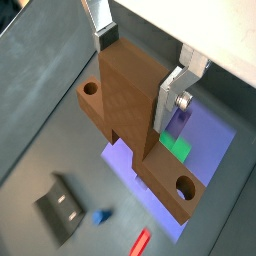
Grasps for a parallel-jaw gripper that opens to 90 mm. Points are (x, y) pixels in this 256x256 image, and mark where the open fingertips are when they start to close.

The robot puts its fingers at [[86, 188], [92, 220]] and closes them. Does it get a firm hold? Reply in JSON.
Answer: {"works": false, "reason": "slips"}

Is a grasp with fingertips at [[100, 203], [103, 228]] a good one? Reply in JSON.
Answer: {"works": true}

